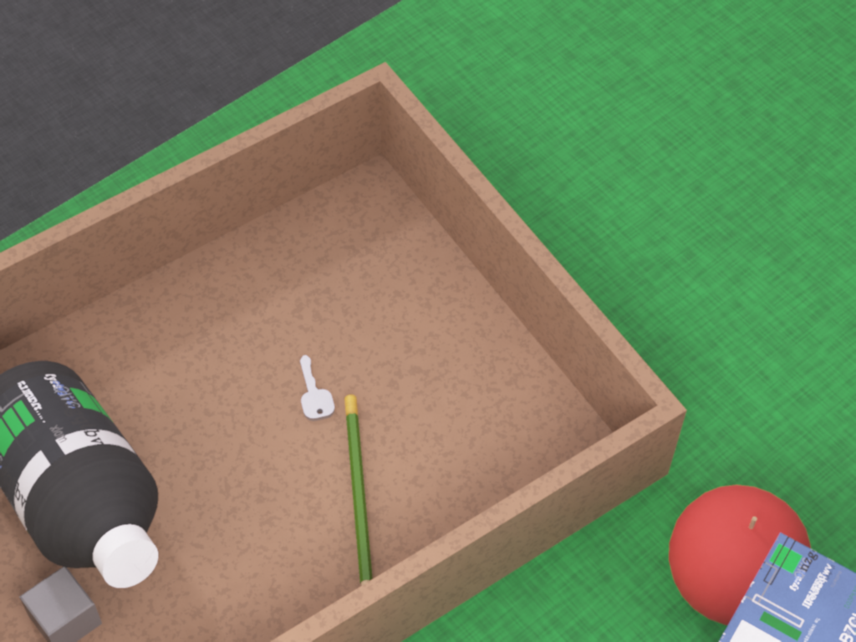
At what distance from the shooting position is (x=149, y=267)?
1032 mm

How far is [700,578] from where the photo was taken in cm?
87.6

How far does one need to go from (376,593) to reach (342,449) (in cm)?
14.3

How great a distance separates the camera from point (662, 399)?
2.983 ft

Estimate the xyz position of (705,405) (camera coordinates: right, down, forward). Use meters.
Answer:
(0.166, 0.051, 0.994)

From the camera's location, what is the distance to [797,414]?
99.2 centimetres

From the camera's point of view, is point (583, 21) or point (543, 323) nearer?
point (543, 323)

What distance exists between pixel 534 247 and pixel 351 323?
13.0 centimetres

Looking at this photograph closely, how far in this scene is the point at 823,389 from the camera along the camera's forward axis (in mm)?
1001

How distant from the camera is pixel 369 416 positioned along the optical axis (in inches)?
38.70

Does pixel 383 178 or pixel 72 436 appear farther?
pixel 383 178

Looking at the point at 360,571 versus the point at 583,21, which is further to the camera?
the point at 583,21

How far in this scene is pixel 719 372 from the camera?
1.01 metres

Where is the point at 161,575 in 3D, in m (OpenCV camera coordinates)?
(-0.148, 0.142, 0.926)

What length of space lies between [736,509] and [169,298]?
373 mm

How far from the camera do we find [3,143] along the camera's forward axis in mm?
1891

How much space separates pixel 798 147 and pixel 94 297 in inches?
18.46
